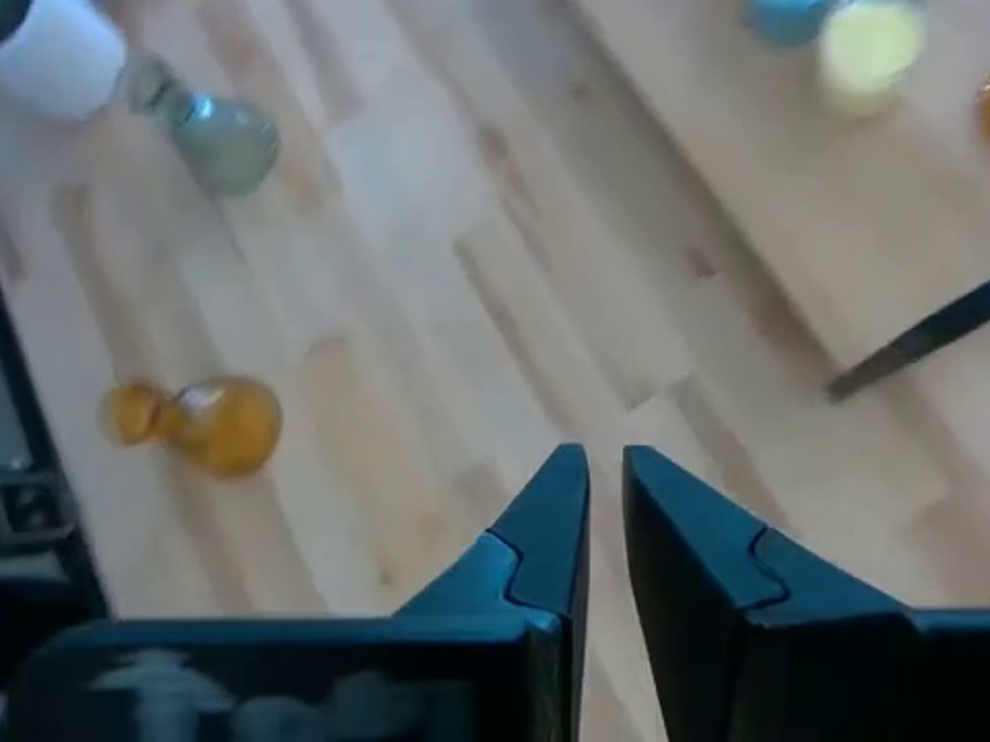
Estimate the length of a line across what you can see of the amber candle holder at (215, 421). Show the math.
Real span ≈ 9.9 cm
Edges: (108, 427), (279, 427)
Apparent span = 279 - 108 = 171 px
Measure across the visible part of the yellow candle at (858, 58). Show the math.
Real span ≈ 4.5 cm
Edges: (819, 58), (916, 58)
Apparent span = 916 - 819 = 97 px
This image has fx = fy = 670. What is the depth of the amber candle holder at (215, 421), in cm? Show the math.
Depth = focal length × real span / apparent span = 670 × 9.9 / 171 = 38.8 cm
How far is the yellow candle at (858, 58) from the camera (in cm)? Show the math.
Depth = focal length × real span / apparent span = 670 × 4.5 / 97 = 31.1 cm
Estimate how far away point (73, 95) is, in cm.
50.9
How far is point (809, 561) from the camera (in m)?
0.07
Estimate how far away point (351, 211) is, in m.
0.46
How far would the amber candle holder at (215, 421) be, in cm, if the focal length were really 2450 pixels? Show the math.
Depth = focal length × real span / apparent span = 2450 × 9.9 / 171 = 141.8 cm
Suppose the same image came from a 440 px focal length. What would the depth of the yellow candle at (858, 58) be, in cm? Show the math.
Depth = focal length × real span / apparent span = 440 × 4.5 / 97 = 20.4 cm
